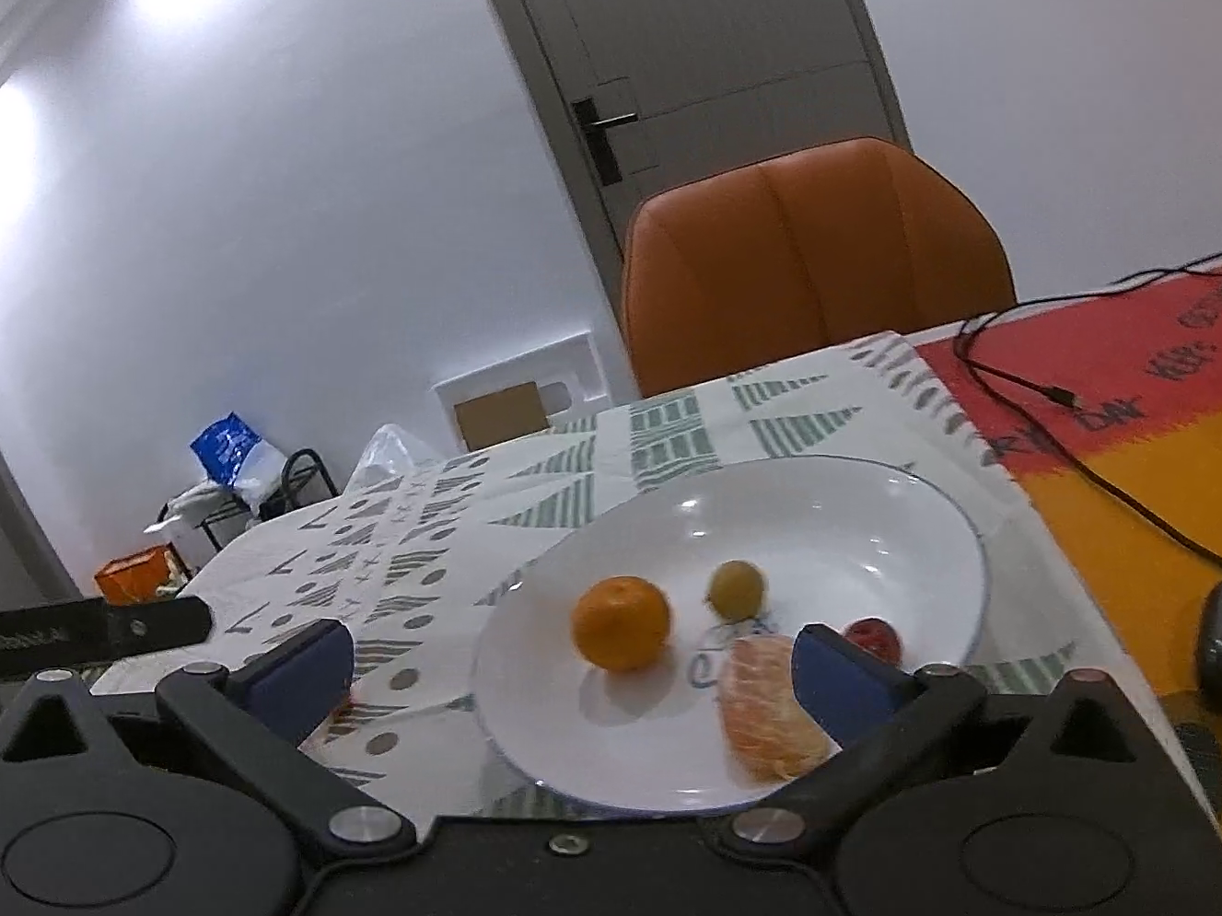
**check: width of the yellowish round fruit < 0.011 m?
[a] No [b] Yes**
[a] No

**Tell me how far into the scene the white plate sits, measured from the camera.
[a] 0.265 m [b] 0.136 m**
[a] 0.265 m

